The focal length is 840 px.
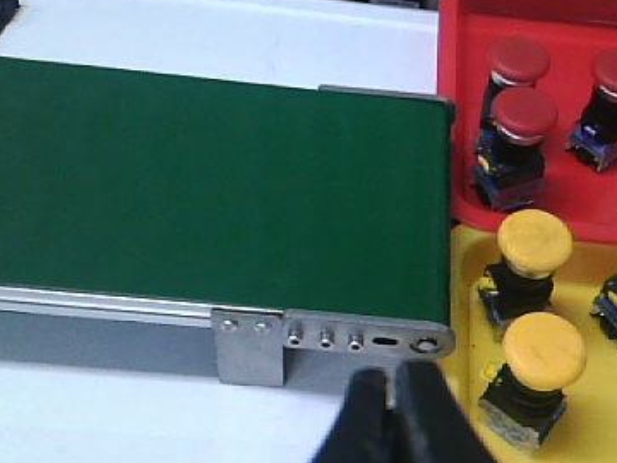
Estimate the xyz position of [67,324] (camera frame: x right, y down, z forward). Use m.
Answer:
(-0.127, 0.049, 0.469)

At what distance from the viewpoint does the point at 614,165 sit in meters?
0.544

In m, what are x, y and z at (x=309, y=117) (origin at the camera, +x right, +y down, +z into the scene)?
(0.001, -0.064, 0.470)

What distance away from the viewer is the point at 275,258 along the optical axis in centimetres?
41.2

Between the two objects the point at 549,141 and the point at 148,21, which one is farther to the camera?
the point at 148,21

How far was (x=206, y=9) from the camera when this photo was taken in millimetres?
633

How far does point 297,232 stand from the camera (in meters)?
0.422

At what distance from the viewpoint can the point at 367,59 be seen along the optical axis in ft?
1.982

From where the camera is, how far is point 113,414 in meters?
0.439

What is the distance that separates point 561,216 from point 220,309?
23.7 cm

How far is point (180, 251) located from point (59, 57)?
0.821ft

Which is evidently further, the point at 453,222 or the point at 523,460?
the point at 453,222

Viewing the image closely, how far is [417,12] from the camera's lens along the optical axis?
25.12 inches

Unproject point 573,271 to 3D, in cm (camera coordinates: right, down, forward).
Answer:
(15.4, 2.4, 48.2)

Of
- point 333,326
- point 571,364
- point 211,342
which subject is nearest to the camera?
point 571,364

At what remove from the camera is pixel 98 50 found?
1.977ft

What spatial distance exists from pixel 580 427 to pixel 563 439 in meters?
0.012

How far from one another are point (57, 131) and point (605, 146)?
327mm

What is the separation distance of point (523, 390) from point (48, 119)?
0.282 m

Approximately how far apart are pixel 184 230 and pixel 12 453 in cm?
13.3

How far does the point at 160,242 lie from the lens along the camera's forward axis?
416mm

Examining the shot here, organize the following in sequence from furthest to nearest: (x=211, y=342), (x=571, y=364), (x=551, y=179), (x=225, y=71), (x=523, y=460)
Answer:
(x=225, y=71)
(x=551, y=179)
(x=211, y=342)
(x=523, y=460)
(x=571, y=364)

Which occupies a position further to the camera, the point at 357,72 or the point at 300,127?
the point at 357,72
